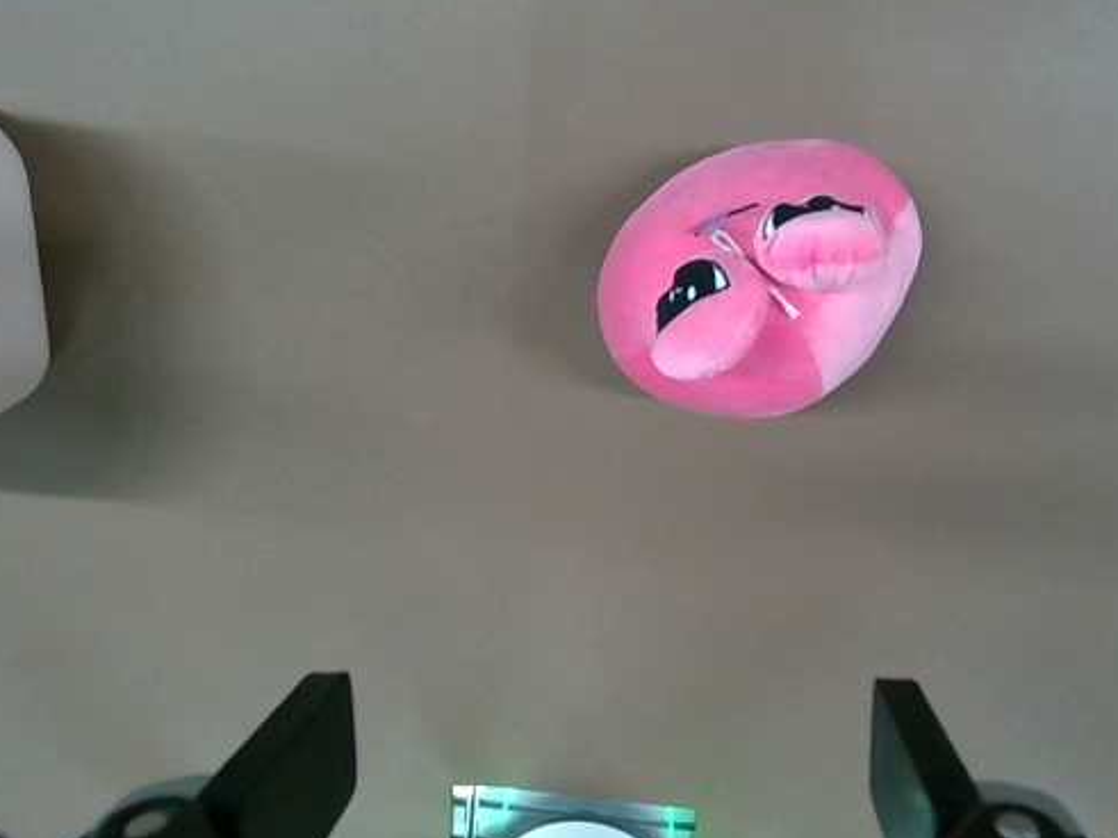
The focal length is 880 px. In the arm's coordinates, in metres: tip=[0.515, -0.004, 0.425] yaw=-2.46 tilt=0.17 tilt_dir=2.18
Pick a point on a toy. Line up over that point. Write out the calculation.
Toy: pixel (754, 283)
Going straight down, the gripper lands at: (658, 361)
Offset right in the picture ≈ 0.043 m
Offset up in the picture ≈ 0.035 m
Picture right, in the arm's axes = (cos(yaw), sin(yaw)) = (cos(-2.46), sin(-2.46)) = (-0.777, -0.630)
Picture up, in the arm's axes = (-sin(yaw), cos(yaw)) = (0.630, -0.777)
Move = offset right * picture right + offset up * picture up = 0.043 * (-0.777, -0.630) + 0.035 * (0.630, -0.777) = (-0.011, -0.054) m
Goal = tip + move = (0.515, -0.004) + (-0.011, -0.054) = (0.504, -0.058) m
Length of the move = sqrt((-0.011)^2 + (-0.054)^2) = 0.055 m
Already lined up (within 0.02 m)? 0.055 >= 0.02, so no
